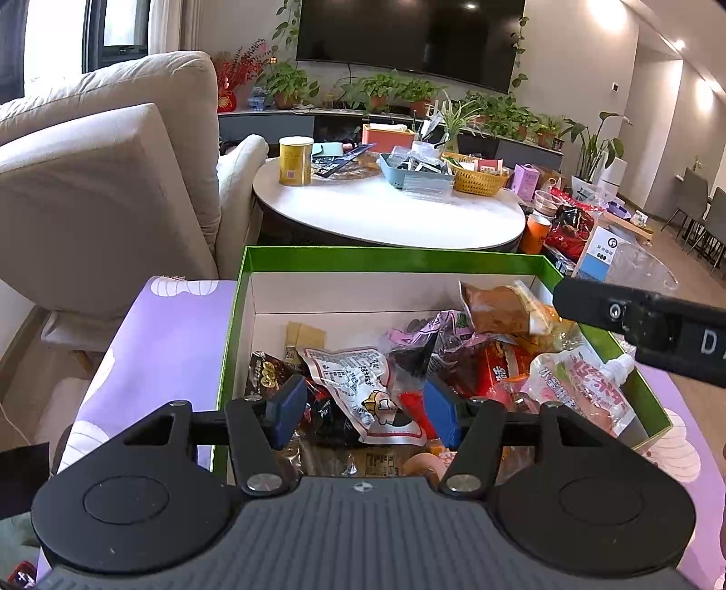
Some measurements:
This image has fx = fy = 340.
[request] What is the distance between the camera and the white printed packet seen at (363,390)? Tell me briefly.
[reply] It's 19.4 centimeters away.
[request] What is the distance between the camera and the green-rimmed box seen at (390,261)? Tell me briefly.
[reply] It's 27.4 centimeters away.
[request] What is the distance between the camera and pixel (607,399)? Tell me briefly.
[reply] It's 15.6 centimeters away.
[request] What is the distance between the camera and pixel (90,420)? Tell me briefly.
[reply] It's 17.5 centimeters away.
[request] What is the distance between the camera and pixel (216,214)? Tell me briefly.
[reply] It's 58.0 centimeters away.
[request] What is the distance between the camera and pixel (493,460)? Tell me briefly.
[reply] It's 6.8 centimeters away.
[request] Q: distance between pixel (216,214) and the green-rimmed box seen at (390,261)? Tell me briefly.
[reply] I get 44.6 centimeters.
